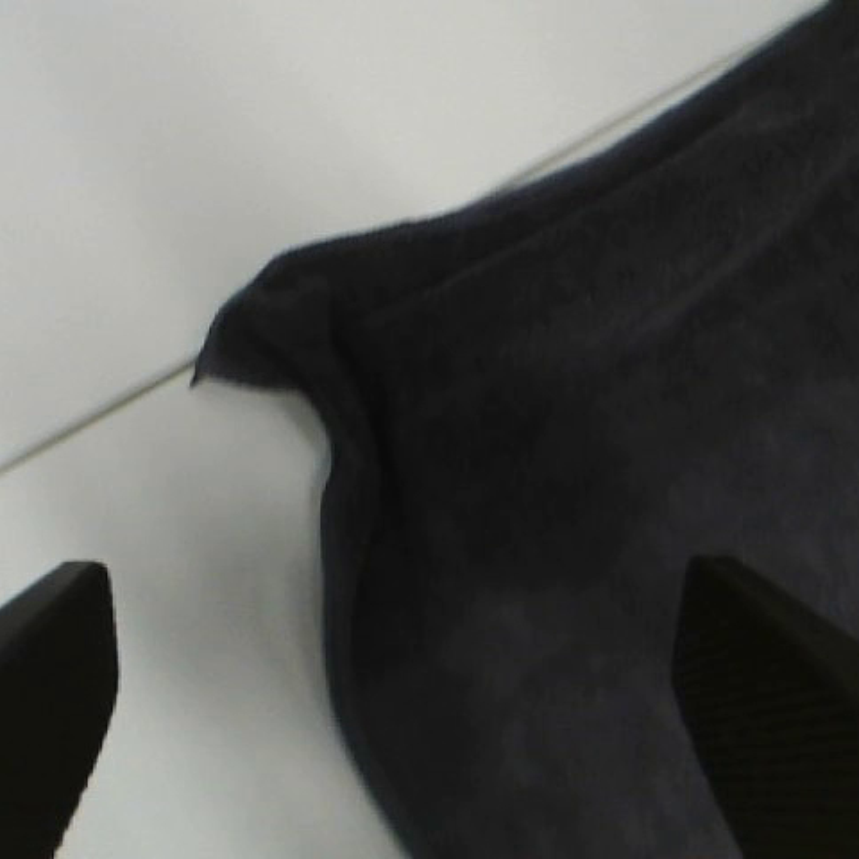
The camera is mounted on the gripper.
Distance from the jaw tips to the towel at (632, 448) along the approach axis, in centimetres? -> Approximately 14.1 centimetres
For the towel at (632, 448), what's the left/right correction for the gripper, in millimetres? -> 74 millimetres right
